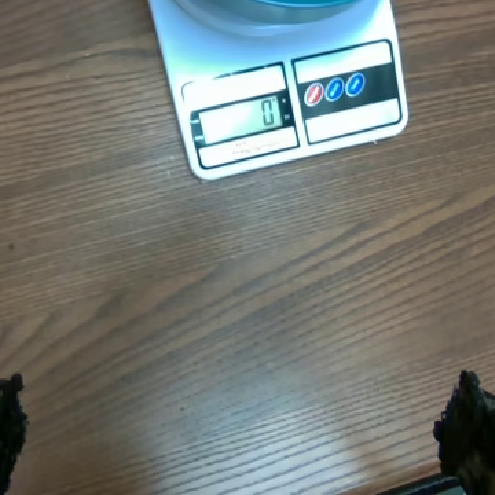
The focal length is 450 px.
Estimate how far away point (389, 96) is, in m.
0.30
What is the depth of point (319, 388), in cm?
33.1
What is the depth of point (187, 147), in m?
0.29
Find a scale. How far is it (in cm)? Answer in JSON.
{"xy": [285, 68], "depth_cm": 28.9}
